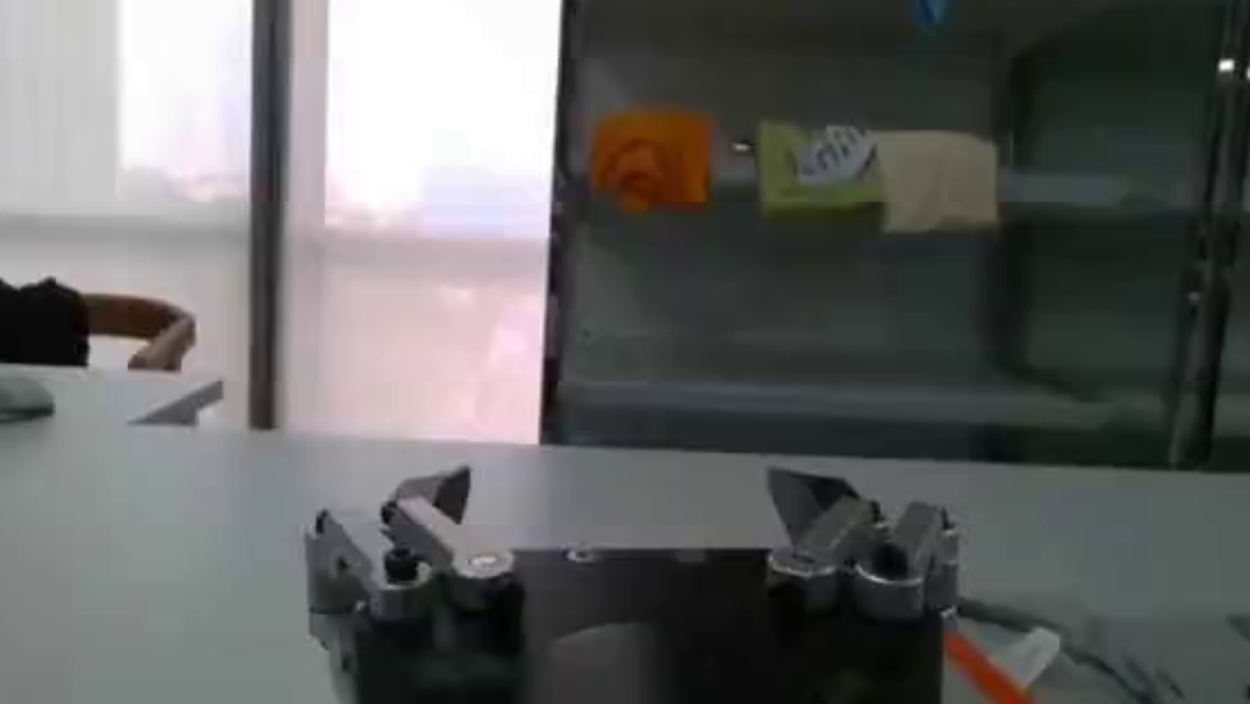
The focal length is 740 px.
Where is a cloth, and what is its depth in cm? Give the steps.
Location: (937, 167)
Endpoints: (937, 133), (937, 229)
Size in pixels = 229 - 133 = 96 px
Actual size ≈ 15.4 cm
Distance from the camera = focal length × actual size / size in pixels = 740 × 15.4 / 96 = 118.7 cm
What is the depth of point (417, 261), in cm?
176.1
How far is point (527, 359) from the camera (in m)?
1.762
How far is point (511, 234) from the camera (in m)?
1.743
